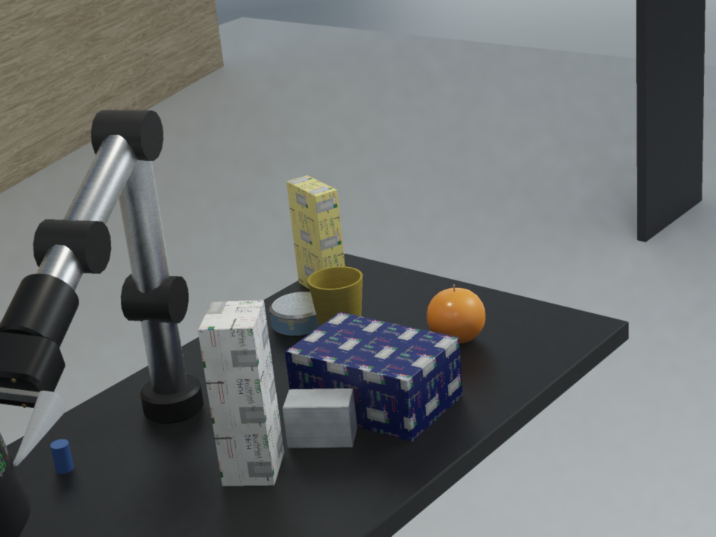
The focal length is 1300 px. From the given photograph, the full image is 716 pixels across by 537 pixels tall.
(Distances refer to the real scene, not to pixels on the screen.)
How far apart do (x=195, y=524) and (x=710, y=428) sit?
2088 mm

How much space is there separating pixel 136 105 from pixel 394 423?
15.948 feet

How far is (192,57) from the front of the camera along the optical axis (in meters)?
6.63

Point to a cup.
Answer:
(335,291)

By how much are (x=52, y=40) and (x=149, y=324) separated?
4238mm

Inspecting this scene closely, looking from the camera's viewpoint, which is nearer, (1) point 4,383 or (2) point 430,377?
(1) point 4,383

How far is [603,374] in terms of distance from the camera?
3.54 metres

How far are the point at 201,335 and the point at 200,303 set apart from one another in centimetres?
278.7

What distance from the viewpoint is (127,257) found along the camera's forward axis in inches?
181.66

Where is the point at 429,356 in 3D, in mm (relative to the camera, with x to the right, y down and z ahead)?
(88, 108, 1588)

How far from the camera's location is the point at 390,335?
164.8 centimetres

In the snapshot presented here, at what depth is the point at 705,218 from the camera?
14.632 ft

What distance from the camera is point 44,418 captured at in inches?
50.57

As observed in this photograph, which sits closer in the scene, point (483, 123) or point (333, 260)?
point (333, 260)

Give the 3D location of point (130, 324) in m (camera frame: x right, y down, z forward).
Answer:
(-0.719, 0.175, 4.112)

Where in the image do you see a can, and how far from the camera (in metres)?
[294, 315], 1.844 metres

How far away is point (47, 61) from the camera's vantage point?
5574mm

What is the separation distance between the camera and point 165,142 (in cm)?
579.3

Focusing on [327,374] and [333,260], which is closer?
[327,374]
